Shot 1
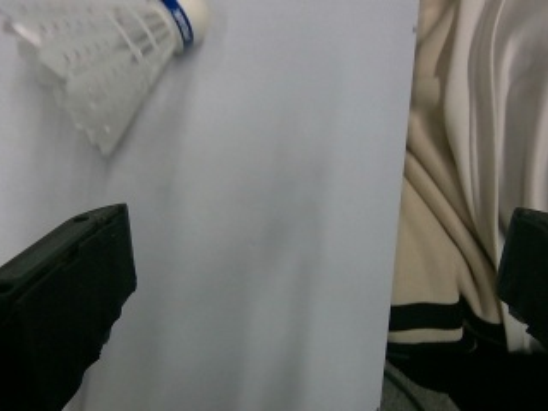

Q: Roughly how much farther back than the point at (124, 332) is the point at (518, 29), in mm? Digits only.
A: 39
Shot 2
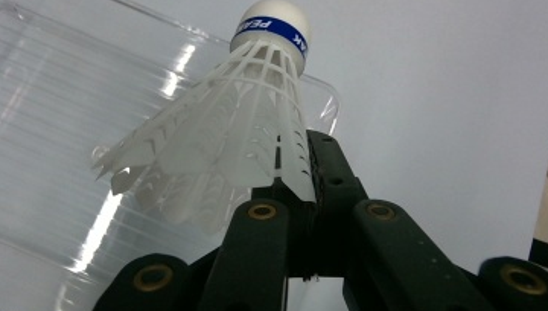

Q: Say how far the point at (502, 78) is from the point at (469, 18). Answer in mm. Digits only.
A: 57
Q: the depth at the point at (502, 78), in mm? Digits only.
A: 267
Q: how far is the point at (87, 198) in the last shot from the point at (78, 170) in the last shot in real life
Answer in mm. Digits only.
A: 21
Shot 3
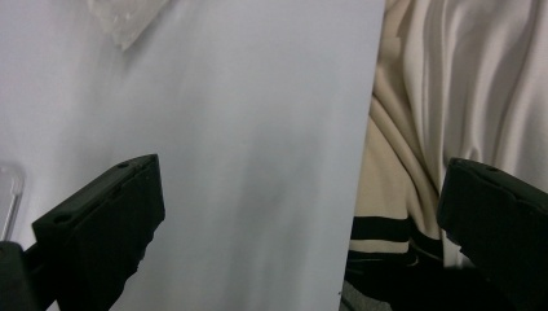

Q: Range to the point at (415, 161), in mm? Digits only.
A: 234
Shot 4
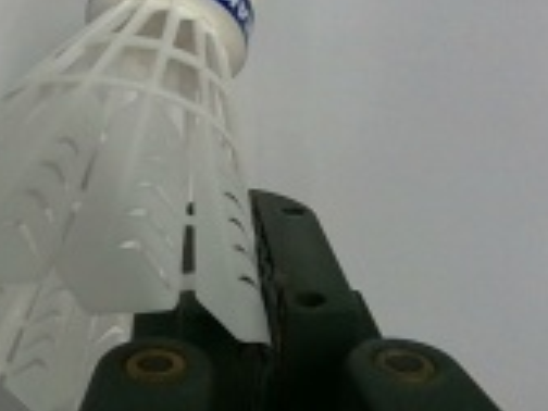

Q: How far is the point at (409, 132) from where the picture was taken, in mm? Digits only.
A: 188
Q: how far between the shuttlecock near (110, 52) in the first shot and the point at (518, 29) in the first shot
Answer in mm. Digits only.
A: 228
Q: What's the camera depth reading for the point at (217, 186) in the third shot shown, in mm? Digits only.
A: 165
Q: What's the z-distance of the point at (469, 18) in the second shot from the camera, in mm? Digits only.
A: 273
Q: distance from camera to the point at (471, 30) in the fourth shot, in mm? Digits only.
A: 193
